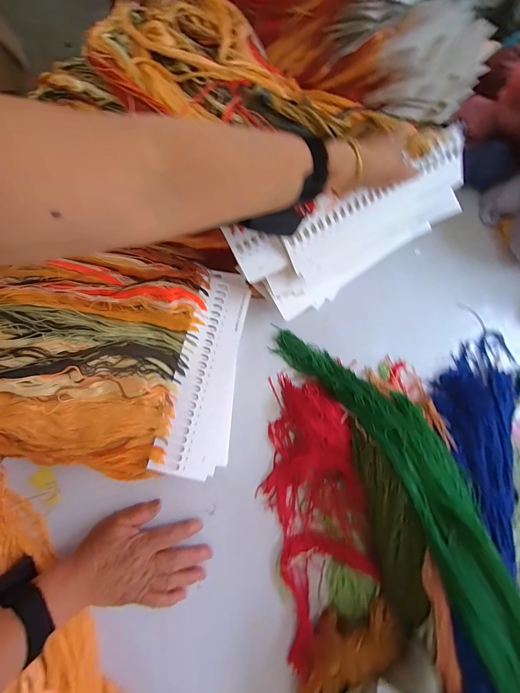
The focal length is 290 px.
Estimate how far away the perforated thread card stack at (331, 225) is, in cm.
41.0
